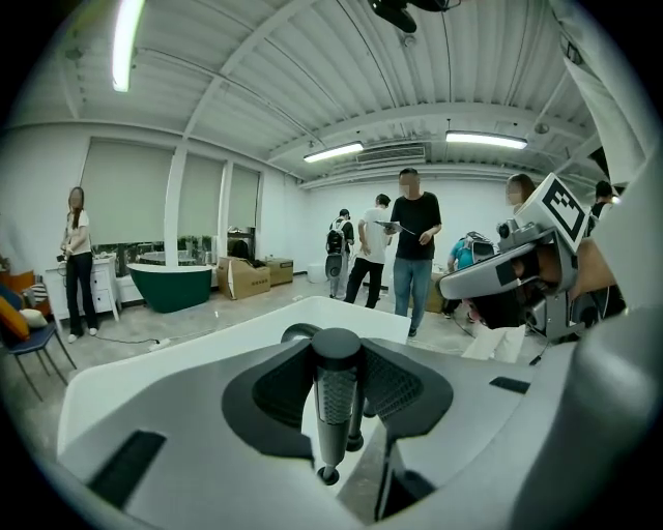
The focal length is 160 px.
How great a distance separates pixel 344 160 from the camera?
301.0 cm

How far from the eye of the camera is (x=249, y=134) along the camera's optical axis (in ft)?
6.573

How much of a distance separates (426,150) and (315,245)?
3.328 meters

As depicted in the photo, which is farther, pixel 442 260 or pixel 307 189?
pixel 307 189

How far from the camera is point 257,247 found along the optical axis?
10.624 ft

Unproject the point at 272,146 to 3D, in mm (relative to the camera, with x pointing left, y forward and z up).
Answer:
(1161, 2474, 2277)

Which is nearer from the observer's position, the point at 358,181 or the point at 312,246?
the point at 358,181

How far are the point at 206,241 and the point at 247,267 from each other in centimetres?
107.6

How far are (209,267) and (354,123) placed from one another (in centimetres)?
304.5

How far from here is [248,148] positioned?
90.54 inches

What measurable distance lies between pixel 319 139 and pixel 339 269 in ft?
6.899

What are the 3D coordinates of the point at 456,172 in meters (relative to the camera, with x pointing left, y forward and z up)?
(-2.167, 2.105, 1.638)

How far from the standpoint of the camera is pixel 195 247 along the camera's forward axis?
2235mm

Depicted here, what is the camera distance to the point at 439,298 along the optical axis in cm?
207.2

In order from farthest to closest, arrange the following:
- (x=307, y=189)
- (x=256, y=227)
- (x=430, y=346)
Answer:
(x=307, y=189) → (x=256, y=227) → (x=430, y=346)

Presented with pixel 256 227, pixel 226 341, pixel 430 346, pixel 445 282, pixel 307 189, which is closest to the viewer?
pixel 445 282

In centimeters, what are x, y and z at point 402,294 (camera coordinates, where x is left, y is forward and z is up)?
(-74.8, 160.4, -32.4)

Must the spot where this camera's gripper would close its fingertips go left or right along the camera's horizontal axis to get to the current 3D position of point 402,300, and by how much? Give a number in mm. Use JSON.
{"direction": "right", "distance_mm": 750}

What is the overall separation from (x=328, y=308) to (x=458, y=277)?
104.9 cm

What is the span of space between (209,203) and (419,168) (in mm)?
3807

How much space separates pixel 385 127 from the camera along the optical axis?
184.6 cm

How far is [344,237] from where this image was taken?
8.420ft

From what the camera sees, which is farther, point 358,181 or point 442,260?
point 358,181

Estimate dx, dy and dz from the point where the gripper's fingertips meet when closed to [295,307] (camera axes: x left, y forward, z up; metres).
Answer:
(0.257, 0.887, -0.232)

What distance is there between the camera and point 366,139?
2207 mm

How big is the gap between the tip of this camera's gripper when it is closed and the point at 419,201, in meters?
1.559

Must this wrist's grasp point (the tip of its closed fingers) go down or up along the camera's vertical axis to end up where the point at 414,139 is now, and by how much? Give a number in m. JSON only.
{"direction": "up", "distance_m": 2.016}
